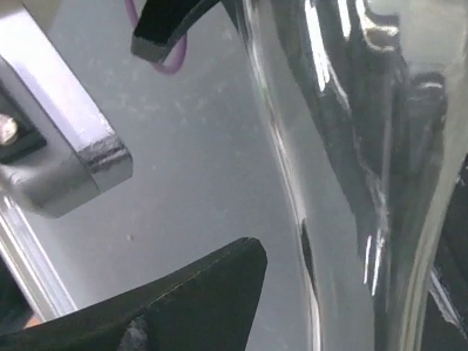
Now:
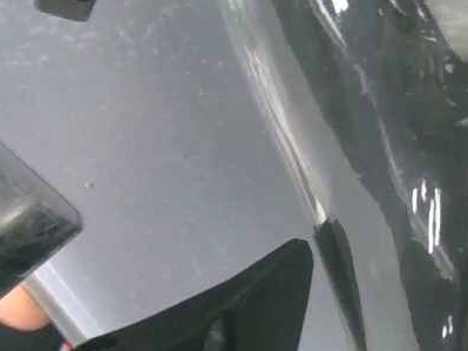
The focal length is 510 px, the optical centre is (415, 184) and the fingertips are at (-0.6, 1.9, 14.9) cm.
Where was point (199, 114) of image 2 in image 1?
[235, 172]
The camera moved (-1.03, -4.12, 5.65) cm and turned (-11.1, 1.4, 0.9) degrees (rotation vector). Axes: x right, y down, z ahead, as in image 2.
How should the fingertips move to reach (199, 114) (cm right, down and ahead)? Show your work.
Match in image 1: (235, 172)
Lens distortion: small
With the camera's turn undone = (235, 172) rotated by (11.1, -1.4, -0.9) degrees = (215, 74)
Shift in y = 74 − 114 = -40 px
Pixels from centre = 74 − 184 = -110 px
Depth = (focal length × move down − pixels from centre × move ahead) / shift = (510 × (-4.12) − (-110) × 5.65) / (-40) = (-2101.2 − (-621.5)) / (-40) = -1479.7 / (-40) = 37.0 cm
Right of the camera = (x − centre x) × depth / focal length = (199 − 415) × 37.0 / 510 = -15.7 cm
Down from the camera = (y − centre y) × depth / focal length = (114 − 184) × 37.0 / 510 = -5.1 cm
From the fingertips = (right, down, depth) − fingertips = (-15.7, -5.1, 37.0) − (-0.6, 1.9, 14.9) = (-15.1, -7.0, 22.1) cm
Would closing now pinch that exact spot? no
